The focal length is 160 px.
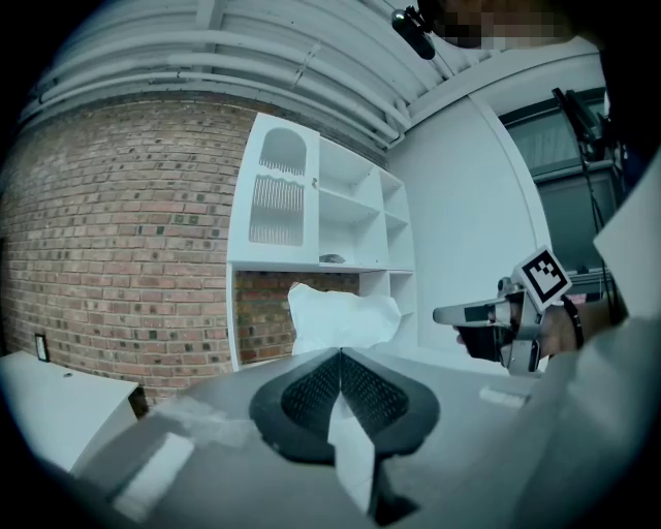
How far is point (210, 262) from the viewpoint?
2.000ft

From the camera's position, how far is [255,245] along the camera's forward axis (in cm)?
44.3

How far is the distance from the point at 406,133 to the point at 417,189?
713mm

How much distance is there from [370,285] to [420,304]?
0.552 metres

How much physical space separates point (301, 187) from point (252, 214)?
0.215 metres

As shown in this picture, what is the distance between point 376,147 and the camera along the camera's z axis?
1.413 m

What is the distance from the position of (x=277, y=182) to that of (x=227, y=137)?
0.650 metres

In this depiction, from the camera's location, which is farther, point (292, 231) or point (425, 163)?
point (425, 163)

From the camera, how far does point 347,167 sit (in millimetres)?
859

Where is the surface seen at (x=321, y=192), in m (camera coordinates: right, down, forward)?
(-0.052, -0.315, 0.626)

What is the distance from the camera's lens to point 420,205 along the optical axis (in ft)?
3.798

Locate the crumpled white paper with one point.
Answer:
(340, 314)

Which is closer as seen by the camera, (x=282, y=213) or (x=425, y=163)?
(x=282, y=213)

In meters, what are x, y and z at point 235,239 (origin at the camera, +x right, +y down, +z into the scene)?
(-0.288, -0.081, 0.411)

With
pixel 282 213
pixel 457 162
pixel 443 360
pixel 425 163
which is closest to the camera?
pixel 282 213

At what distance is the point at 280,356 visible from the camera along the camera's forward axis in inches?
28.74

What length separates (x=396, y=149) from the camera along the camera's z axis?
1362 mm

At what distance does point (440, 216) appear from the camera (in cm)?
102.1
